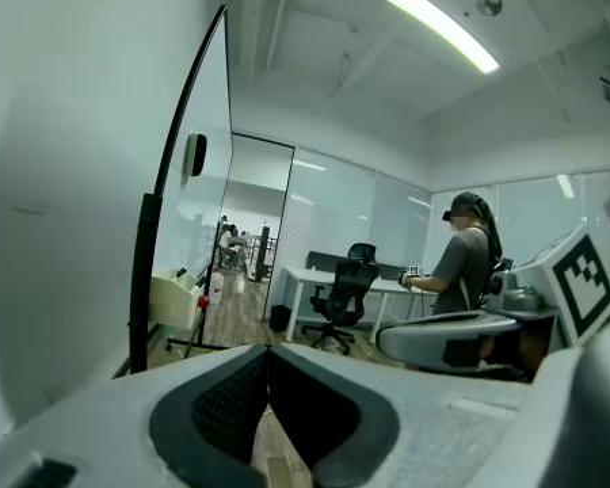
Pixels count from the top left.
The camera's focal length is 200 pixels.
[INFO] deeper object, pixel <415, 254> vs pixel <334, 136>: pixel <415, 254>
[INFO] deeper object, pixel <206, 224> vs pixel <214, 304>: pixel <214, 304>
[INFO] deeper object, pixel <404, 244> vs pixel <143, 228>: pixel <404, 244>
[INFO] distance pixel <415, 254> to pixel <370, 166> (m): 1.7
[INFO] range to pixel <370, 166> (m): 3.1
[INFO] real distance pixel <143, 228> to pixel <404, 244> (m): 3.6
